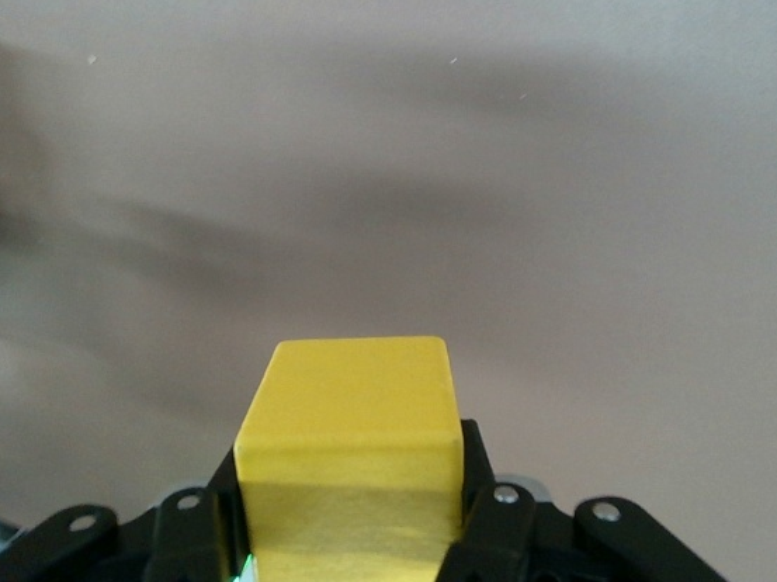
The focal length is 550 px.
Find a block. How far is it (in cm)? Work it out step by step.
Location: (347, 447)
Edge pixels: (235, 459), (462, 459)
Span in the image = 462 - 235 = 227 px
Real span ≈ 5.0 cm
Depth = focal length * real span / span in the image = 550 * 5.0 / 227 = 12.1 cm
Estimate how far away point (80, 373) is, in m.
0.711
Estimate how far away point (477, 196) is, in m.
0.445
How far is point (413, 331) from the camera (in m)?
0.516
